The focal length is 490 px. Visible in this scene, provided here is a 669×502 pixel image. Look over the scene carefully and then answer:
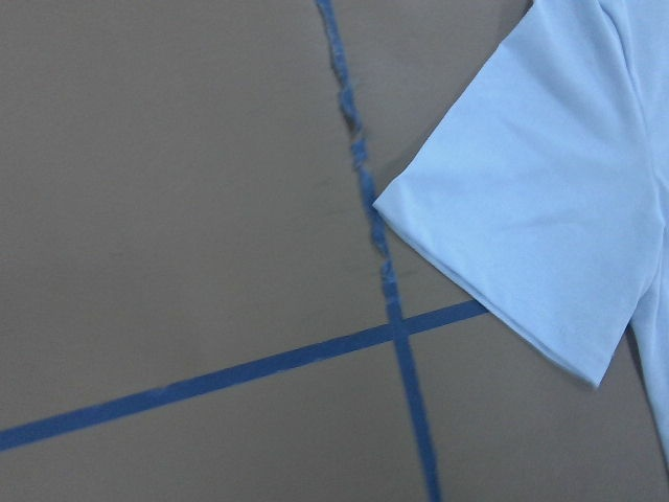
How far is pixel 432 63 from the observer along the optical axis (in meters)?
0.307

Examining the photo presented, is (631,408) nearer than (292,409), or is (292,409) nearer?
(292,409)

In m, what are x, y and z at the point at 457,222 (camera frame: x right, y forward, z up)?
(0.075, 0.298, 0.019)

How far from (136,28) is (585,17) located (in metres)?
0.289

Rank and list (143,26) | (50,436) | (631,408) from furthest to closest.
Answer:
(631,408) → (143,26) → (50,436)

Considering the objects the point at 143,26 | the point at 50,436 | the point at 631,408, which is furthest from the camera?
the point at 631,408

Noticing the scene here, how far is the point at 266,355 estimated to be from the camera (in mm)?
271

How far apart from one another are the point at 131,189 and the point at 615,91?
0.318 metres

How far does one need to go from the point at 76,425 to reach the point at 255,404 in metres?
0.092

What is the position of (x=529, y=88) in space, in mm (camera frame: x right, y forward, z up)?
(127, 318, 108)

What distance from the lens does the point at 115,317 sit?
0.851 feet

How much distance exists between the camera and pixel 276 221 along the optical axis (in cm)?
28.0

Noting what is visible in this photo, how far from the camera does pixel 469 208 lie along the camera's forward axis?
0.985 feet

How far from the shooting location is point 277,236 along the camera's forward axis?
0.915ft

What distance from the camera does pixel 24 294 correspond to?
25.3 cm

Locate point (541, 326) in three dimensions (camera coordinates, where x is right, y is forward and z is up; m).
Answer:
(0.128, 0.301, -0.045)

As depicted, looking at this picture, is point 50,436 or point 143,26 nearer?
point 50,436

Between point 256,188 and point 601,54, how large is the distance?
252 mm

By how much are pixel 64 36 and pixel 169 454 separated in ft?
0.775

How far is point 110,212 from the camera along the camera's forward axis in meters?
0.264

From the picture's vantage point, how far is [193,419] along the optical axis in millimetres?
261

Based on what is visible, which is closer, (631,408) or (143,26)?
(143,26)
